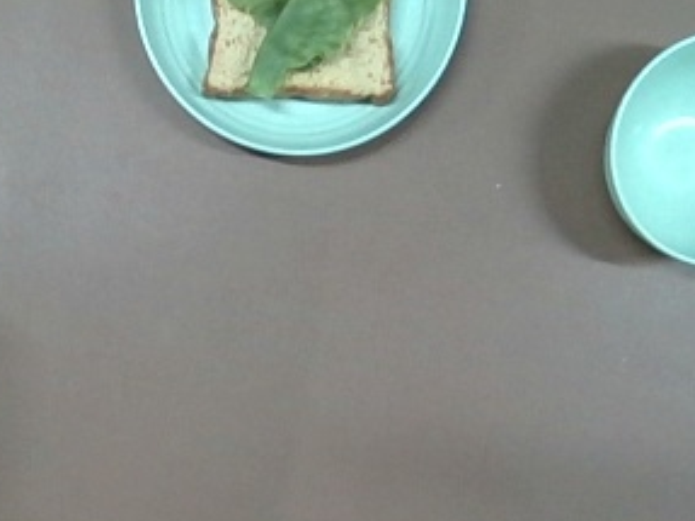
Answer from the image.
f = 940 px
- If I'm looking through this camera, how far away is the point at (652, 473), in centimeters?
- About 62.6 cm from the camera.
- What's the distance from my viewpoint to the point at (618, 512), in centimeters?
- Depth: 62.3 cm.
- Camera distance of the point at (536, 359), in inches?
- It's about 24.4 in away.
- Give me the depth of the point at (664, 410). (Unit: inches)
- It's roughly 24.7 in from the lens.
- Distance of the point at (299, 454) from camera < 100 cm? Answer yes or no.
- yes
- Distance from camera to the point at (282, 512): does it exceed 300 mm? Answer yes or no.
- yes
